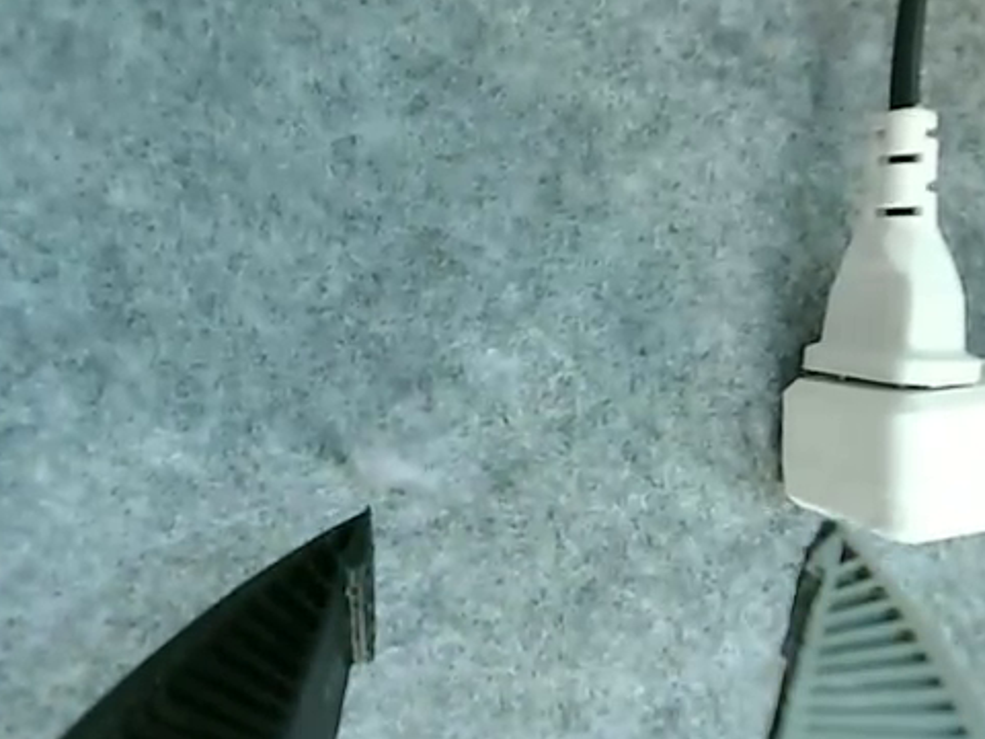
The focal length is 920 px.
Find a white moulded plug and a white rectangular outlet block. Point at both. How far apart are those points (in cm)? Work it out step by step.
White moulded plug: pixel (895, 282), depth ≈ 13.0 cm
White rectangular outlet block: pixel (936, 452), depth ≈ 12.5 cm
Offset in the image plane ≈ 2.4 cm
Depth offset = 13.0 - 12.5 = 0.5 cm
Total distance = sqrt(offset in the image plane^2 + depth offset^2) = sqrt(2.4^2 + 0.5^2) = 2.5 cm
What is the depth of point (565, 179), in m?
0.139
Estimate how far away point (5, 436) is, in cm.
12.7
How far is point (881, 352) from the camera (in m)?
0.130
